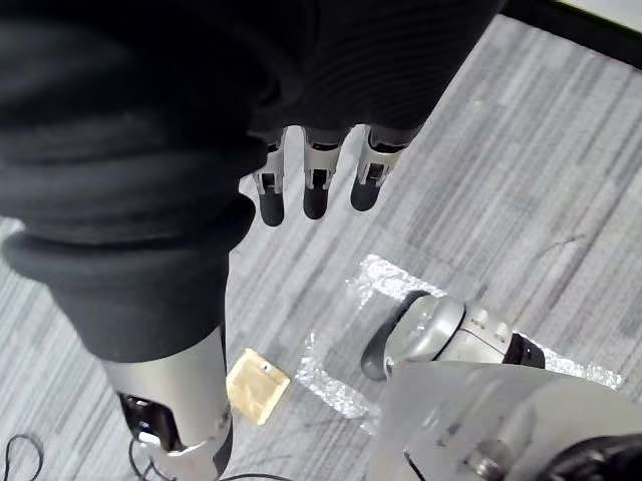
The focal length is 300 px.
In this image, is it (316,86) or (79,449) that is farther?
(79,449)

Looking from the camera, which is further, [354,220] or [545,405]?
[354,220]

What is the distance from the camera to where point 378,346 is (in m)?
0.563

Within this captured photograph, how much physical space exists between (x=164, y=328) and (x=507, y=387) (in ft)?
0.702

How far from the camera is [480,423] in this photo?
183 mm

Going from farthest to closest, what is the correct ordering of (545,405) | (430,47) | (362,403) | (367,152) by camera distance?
(362,403) > (545,405) > (367,152) > (430,47)

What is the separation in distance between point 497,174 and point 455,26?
615 millimetres

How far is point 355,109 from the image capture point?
2.87 inches

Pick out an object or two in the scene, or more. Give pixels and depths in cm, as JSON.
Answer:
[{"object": "silver tape", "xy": [391, 276], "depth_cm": 57.9}, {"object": "brass floor plate", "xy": [258, 385], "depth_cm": 57.2}]

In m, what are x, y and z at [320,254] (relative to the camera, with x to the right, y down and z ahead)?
(0.017, 0.002, 0.610)

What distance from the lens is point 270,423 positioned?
566 mm

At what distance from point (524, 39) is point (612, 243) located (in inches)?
16.86

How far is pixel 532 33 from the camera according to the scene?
1.954 ft

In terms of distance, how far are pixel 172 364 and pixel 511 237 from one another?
634 mm

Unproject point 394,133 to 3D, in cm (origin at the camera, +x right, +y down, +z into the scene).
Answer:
(2.6, -3.7, 9.4)

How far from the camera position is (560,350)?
0.514m

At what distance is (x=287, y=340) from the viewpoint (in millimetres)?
589

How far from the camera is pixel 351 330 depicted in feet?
1.896
